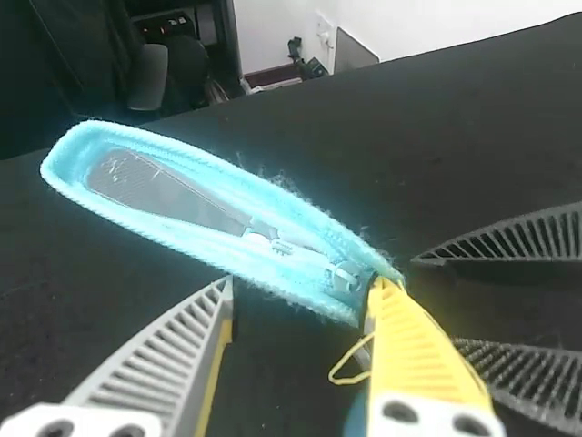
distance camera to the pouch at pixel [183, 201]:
15.1 cm
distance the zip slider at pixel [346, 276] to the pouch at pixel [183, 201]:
6.4 cm
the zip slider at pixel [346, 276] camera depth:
14.2 cm
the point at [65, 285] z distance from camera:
35.8 cm
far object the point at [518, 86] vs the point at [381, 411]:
The point at [518, 86]
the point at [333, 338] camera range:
29.7 cm
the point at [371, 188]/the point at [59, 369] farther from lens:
The point at [371, 188]
